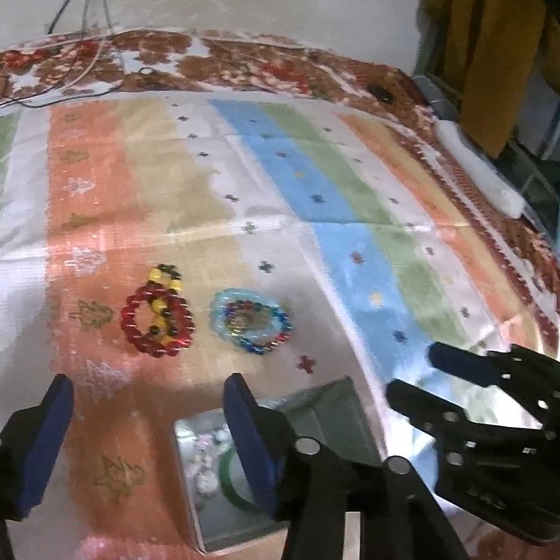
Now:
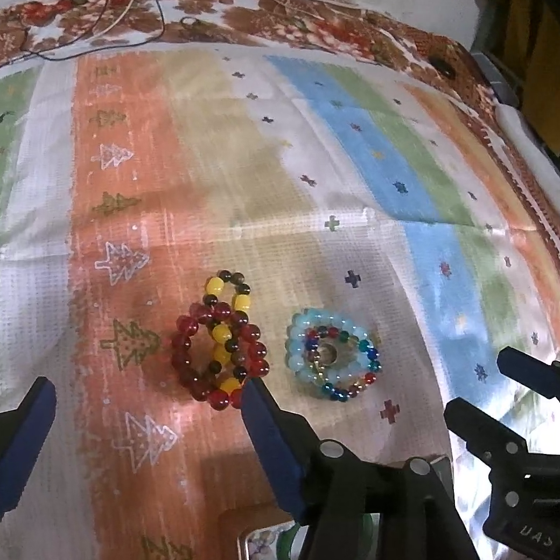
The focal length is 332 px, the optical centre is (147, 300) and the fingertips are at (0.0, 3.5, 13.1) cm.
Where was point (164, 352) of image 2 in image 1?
[116, 320]
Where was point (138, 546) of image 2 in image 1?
[99, 463]
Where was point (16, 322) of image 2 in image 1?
[5, 303]
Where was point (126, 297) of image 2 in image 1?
[88, 284]
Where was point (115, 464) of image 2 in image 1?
[80, 396]
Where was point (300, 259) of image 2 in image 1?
[222, 254]
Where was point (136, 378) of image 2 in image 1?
[95, 337]
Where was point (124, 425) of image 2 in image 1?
[87, 368]
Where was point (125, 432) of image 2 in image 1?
[87, 373]
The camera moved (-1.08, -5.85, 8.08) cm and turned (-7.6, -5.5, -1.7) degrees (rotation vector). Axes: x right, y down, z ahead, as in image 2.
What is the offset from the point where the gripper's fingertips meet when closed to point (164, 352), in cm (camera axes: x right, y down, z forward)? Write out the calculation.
Match in image 1: (116, 320)
Lens distortion: small
With the camera's turn undone = (116, 320) rotated by (7.6, 5.5, 1.7) degrees = (148, 275)
Parallax in y = 275 - 352 = -77 px
Pixels from centre = 275 - 300 = -25 px
Depth = (focal length × move down - pixels from centre × move ahead) / parallax = (332 × (-5.85) - (-25) × 8.08) / (-77) = (-1942.2 - (-202)) / (-77) = -1740.2 / (-77) = 22.6 cm
Right of the camera = (x - centre x) × depth / focal length = (164 - 147) × 22.6 / 332 = 1.2 cm
Down from the camera = (y - centre y) × depth / focal length = (352 - 300) × 22.6 / 332 = 3.5 cm
Offset = (right, down, depth) - fingertips = (1.2, 3.5, 22.6) - (0.0, 3.5, 13.1) = (1.2, 0.0, 9.5) cm
Between the fingers? no
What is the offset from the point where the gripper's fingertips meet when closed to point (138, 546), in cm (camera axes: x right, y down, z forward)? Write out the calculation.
Match in image 1: (99, 463)
Lens distortion: too large to triangulate
Depth by eye ≈ 16.1 cm
Right of the camera ≈ -0.5 cm
Down from the camera ≈ 14.9 cm
Offset = (right, down, depth) - fingertips = (-0.5, 14.9, 16.1) - (0.0, 3.5, 13.1) = (-0.5, 11.4, 3.0) cm
Between the fingers? no
